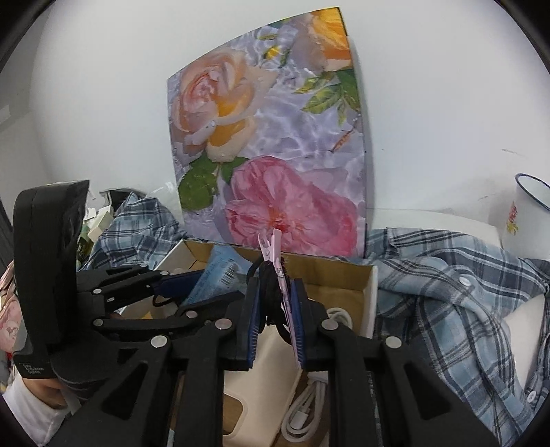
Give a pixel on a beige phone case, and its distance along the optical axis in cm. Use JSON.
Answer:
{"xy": [261, 389], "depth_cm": 12.9}

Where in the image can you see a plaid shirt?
[454,309]

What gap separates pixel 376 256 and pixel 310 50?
0.241 meters

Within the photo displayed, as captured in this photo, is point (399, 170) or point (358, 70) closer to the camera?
point (358, 70)

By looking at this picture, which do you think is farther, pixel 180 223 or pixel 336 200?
pixel 180 223

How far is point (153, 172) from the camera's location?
0.456 meters

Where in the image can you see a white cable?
(306,406)

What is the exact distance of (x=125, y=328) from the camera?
0.284 ft

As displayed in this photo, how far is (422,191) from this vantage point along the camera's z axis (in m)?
0.263

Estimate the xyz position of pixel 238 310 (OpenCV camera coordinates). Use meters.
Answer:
(-0.017, 0.037, 0.092)

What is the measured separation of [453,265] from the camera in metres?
0.140

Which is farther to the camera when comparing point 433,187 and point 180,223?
point 180,223

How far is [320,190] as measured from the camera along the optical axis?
219mm

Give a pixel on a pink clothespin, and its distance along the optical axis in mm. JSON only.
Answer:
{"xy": [277, 263], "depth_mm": 121}

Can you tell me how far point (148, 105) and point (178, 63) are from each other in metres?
0.129

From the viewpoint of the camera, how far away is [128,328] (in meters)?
0.087

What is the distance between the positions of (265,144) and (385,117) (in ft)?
0.555

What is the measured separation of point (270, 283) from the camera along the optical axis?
116 millimetres

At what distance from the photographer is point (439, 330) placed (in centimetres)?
10.8

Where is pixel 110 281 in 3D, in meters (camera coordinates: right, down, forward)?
(-0.134, 0.042, 0.130)

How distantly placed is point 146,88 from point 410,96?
487mm
